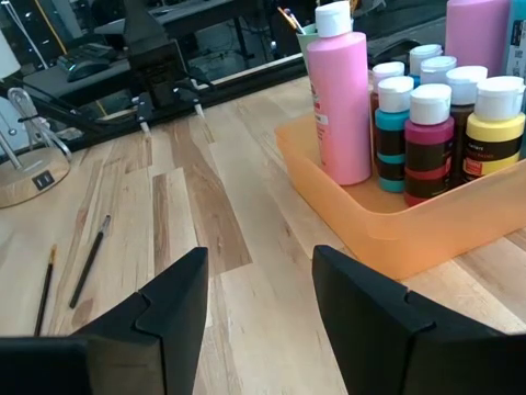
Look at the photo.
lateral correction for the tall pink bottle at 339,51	right
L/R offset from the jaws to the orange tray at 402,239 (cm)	right: 9.7
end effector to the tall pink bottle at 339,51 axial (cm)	21.4
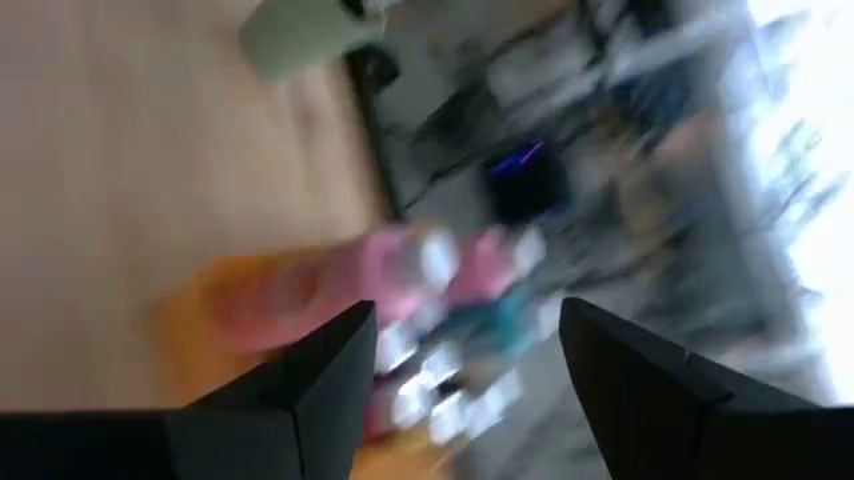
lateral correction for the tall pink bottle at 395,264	left
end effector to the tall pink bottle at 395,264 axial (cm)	9.7
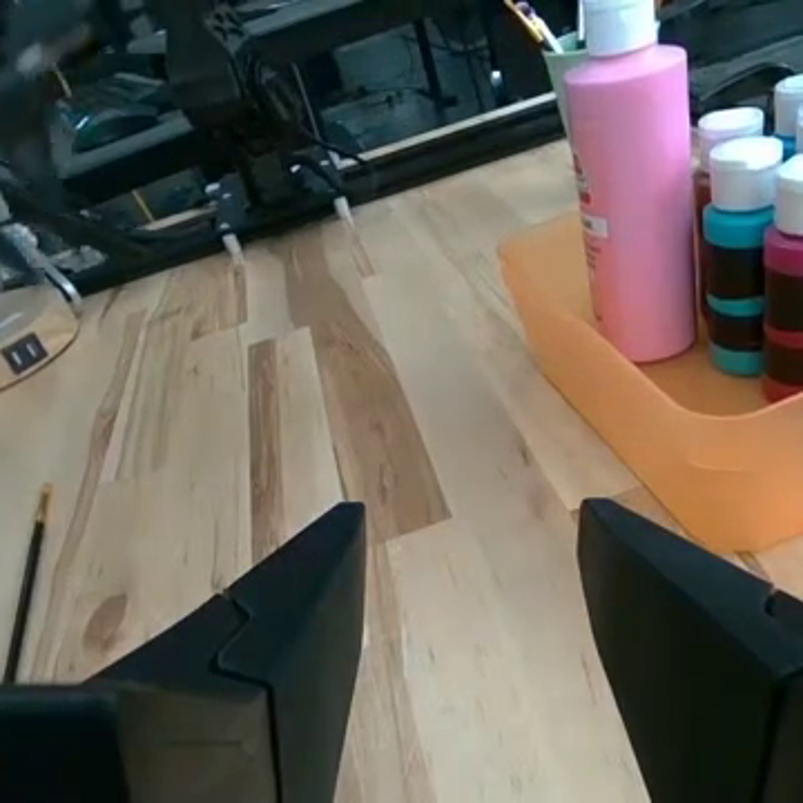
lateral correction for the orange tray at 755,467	right
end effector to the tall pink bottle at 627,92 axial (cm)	21.5
